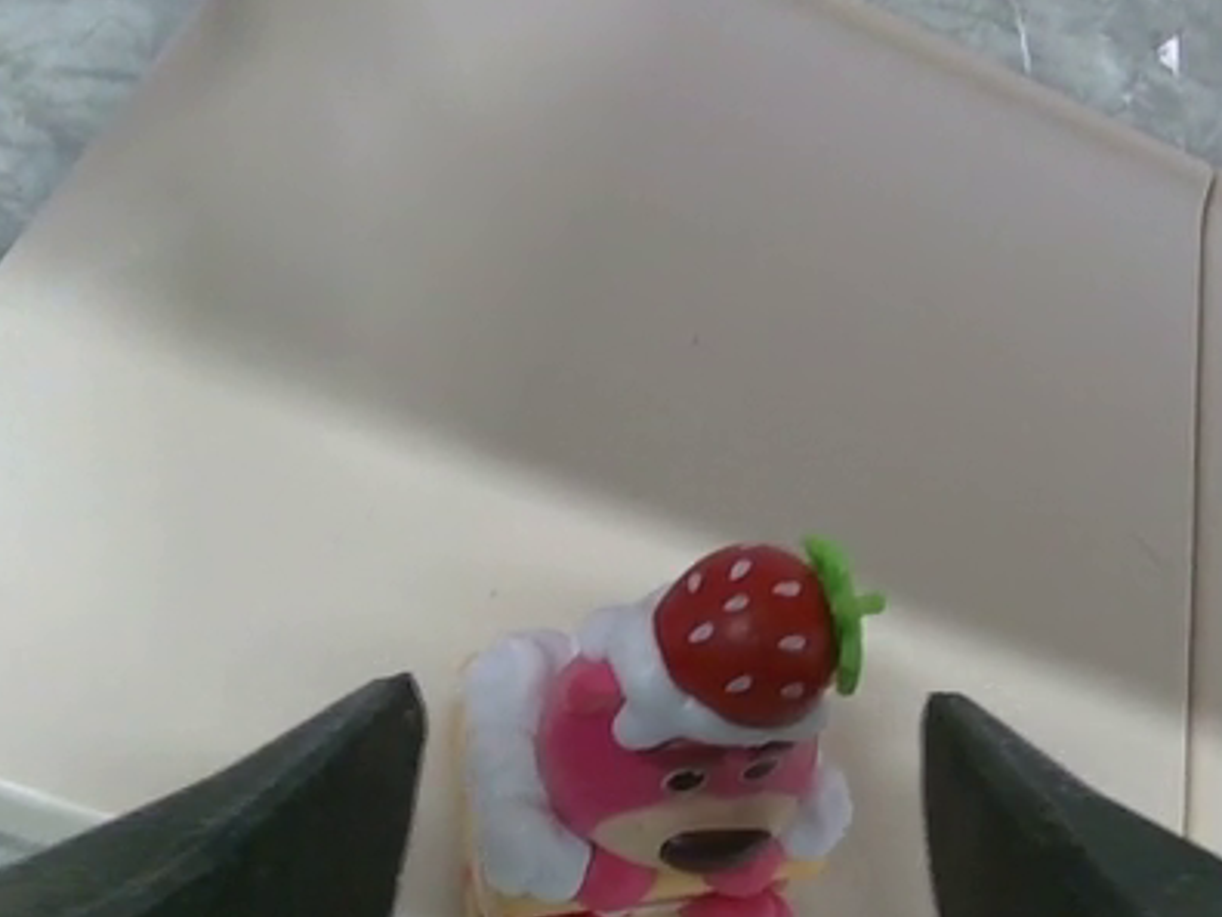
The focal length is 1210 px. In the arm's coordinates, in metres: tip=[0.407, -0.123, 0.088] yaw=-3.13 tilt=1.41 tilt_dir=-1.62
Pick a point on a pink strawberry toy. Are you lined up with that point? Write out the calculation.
Pink strawberry toy: at (652, 788)
Spot straight below the gripper: (666, 716)
Gap right in the picture ≈ 0.001 m
Gap up in the picture ≈ -0.006 m
Picture right, in the arm's axes = (cos(yaw), sin(yaw)) = (cos(-3.13), sin(-3.13)) = (-1.000, -0.012)
Picture up, in the arm's axes = (-sin(yaw), cos(yaw)) = (0.012, -1.000)
Move = gap right * picture right + gap up * picture up = 0.001 * (-1.000, -0.012) + (-0.006) * (0.012, -1.000) = (-0.001, 0.006) m
Goal = tip + move = (0.407, -0.123) + (-0.001, 0.006) = (0.406, -0.117) m
Length of the move = sqrt((-0.001)^2 + 0.006^2) = 0.006 m
Lined up (within 0.02 m)? 0.006 < 0.02, so yes
